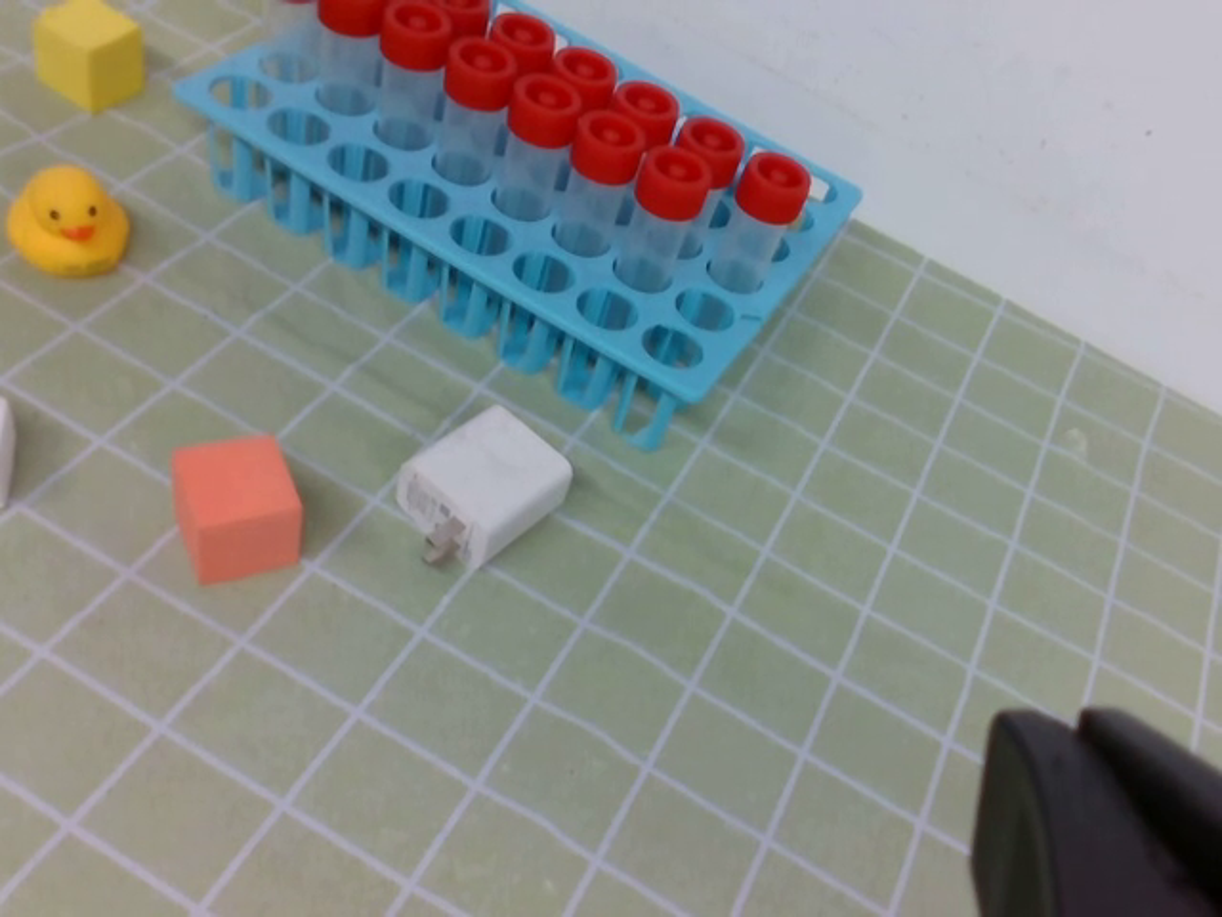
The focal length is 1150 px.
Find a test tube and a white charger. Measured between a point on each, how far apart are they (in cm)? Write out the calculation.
Test tube: pixel (774, 186), depth ≈ 46.7 cm
White charger: pixel (485, 482), depth ≈ 43.4 cm
Offset in the image plane ≈ 16.5 cm
Depth offset = 46.7 - 43.4 = 3.3 cm
Total distance = sqrt(offset in the image plane^2 + depth offset^2) = sqrt(16.5^2 + 3.3^2) = 16.8 cm
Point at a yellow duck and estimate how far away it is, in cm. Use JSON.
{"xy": [69, 228], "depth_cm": 47.0}
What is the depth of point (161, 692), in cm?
38.2
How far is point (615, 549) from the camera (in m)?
0.464
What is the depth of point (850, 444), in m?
0.537
